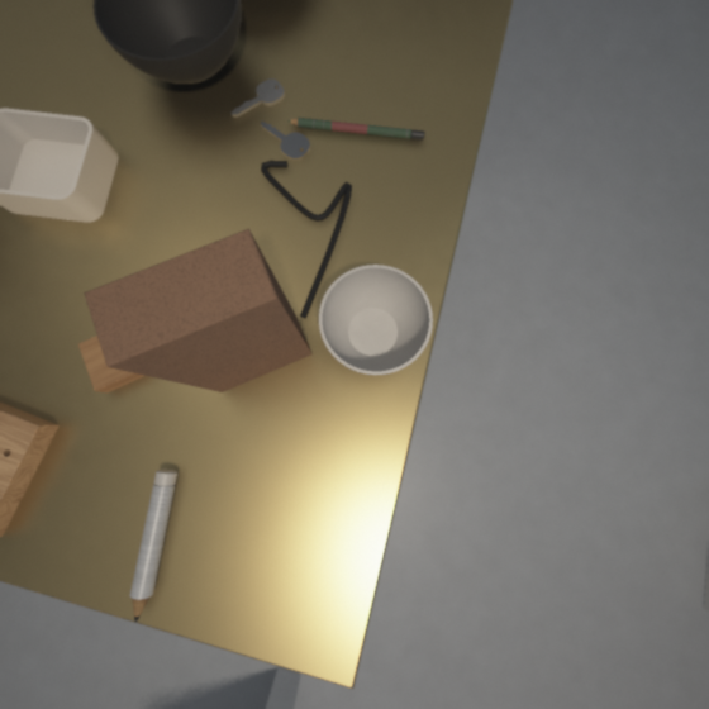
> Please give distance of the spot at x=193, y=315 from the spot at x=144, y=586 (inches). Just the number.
9
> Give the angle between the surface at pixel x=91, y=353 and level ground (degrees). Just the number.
0
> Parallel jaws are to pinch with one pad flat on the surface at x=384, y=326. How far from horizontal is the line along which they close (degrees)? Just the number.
90
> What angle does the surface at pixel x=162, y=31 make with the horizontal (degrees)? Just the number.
42
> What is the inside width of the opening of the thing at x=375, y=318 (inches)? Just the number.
3
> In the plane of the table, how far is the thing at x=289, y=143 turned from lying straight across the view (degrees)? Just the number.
38
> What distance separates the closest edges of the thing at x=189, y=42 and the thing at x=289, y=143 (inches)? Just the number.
2
